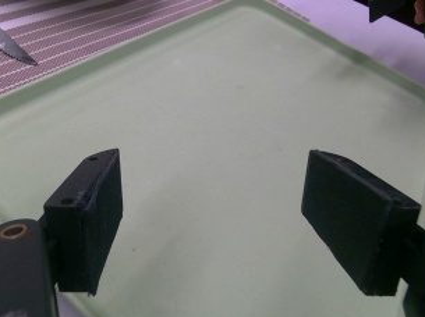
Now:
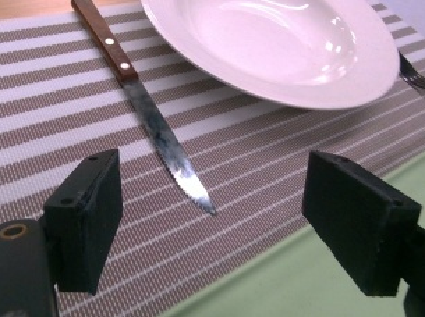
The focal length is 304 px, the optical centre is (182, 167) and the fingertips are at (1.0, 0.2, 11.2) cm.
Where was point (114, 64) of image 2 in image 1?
out of view
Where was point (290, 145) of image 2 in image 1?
[99, 25]
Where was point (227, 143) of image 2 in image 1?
[44, 28]
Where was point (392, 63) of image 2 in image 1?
out of view
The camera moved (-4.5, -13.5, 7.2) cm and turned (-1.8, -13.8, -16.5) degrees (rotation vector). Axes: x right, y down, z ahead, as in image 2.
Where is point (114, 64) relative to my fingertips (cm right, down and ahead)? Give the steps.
In image 1: out of view, so can't triangulate
Depth by eye ≈ 21.1 cm
Right of the camera = (x − centre x) × depth ÷ focal length = (114 − 182) × 21.1 ÷ 304 = -4.7 cm
Down from the camera = (y − centre y) × depth ÷ focal length = (64 − 167) × 21.1 ÷ 304 = -7.1 cm
Offset = (right, down, depth) − fingertips = (-4.7, -7.1, 21.1) − (1.0, 0.2, 11.2) = (-5.7, -7.3, 9.9) cm
Between the fingers? no
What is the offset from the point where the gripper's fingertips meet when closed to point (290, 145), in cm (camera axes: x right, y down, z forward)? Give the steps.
In image 1: (99, 25)
Lens distortion: small
Without the rotation = (99, 25) rotated by (1.8, 13.8, 16.5) degrees = (217, 9)
Parallax in y = 9 − 145 = -136 px
Pixels from centre = 9 − 167 = -158 px
Depth = (focal length × move down − pixels from centre × move ahead) ÷ parallax = (304 × (-13.5) − (-158) × 7.2) ÷ (-136) = (-4104 − (-1137.6)) ÷ (-136) = -2966.4 ÷ (-136) = 21.8 cm
Right of the camera = (x − centre x) × depth ÷ focal length = (290 − 182) × 21.8 ÷ 304 = 7.7 cm
Down from the camera = (y − centre y) × depth ÷ focal length = (145 − 167) × 21.8 ÷ 304 = -1.6 cm
Offset = (right, down, depth) − fingertips = (7.7, -1.6, 21.8) − (1.0, 0.2, 11.2) = (6.7, -1.8, 10.6) cm
Between the fingers? no
